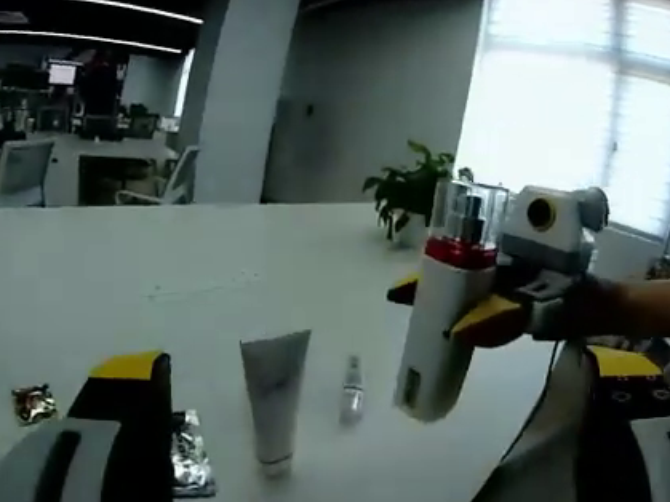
less depth (the small slim vial @ 352,390 vs the pump bottle @ 437,315)	The pump bottle.
less depth (the point at 346,280 vs the squeeze tube @ 274,390)	The squeeze tube @ 274,390.
less depth (the point at 319,430 vs the point at 542,379)	The point at 319,430.
less depth (the point at 574,21 vs the point at 213,48)	The point at 574,21.
less depth (the point at 662,176 vs the point at 490,93)	The point at 662,176.
3D distance between the small slim vial @ 352,390 and the pump bottle @ 437,315	27.6 centimetres.
